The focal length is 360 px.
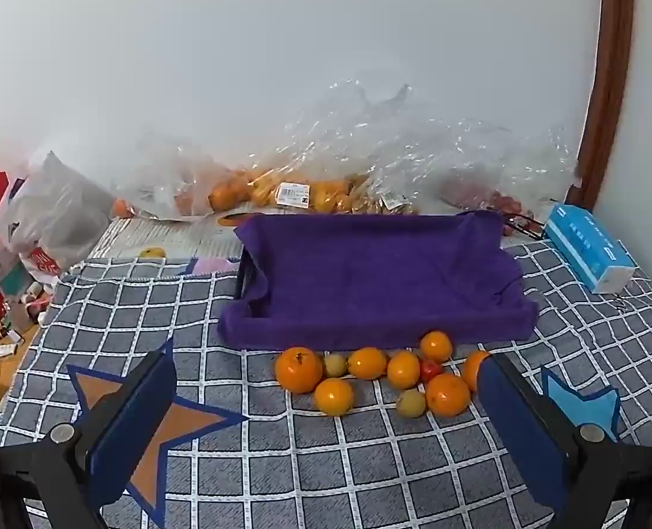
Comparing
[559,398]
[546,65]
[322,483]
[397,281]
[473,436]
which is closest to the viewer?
[322,483]

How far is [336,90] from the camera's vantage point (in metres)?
0.494

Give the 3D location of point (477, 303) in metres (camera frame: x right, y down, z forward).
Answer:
(0.182, 0.048, 0.409)

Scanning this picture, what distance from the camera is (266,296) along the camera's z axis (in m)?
0.407

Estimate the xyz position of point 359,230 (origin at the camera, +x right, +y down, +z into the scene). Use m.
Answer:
(0.047, -0.049, 0.514)

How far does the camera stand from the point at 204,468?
24.9cm

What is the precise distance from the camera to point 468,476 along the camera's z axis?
0.807 feet

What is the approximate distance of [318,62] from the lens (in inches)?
21.32

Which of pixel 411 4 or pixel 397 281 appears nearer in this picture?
pixel 397 281

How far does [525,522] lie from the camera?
0.207m

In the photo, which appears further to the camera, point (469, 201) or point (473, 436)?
point (469, 201)

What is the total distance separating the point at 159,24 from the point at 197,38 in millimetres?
78

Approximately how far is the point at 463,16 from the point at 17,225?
0.883m

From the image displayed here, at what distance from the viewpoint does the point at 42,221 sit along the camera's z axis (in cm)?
49.8

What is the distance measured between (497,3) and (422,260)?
49.9 centimetres

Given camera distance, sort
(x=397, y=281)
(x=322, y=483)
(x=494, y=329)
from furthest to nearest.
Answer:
(x=397, y=281)
(x=494, y=329)
(x=322, y=483)

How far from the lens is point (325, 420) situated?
29.6 centimetres

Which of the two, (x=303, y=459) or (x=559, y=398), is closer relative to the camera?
(x=303, y=459)

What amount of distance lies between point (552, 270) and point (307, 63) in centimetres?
51.0

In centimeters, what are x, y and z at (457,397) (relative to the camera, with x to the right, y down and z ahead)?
(11.5, 11.8, 29.1)

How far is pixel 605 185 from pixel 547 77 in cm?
27.6

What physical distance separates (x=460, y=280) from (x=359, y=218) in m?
0.166

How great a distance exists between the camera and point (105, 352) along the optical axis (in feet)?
1.098
